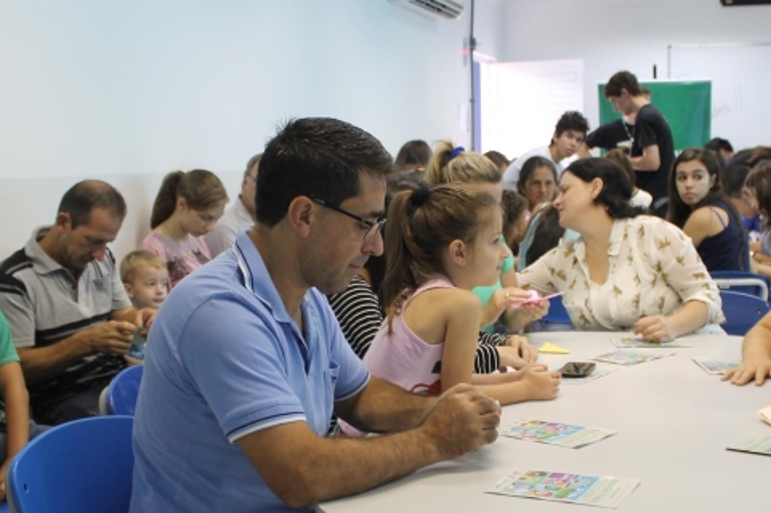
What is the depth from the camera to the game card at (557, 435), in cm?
197.4
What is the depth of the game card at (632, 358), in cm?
277.0
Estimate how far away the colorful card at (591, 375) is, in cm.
251.9
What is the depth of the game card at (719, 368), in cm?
262.1
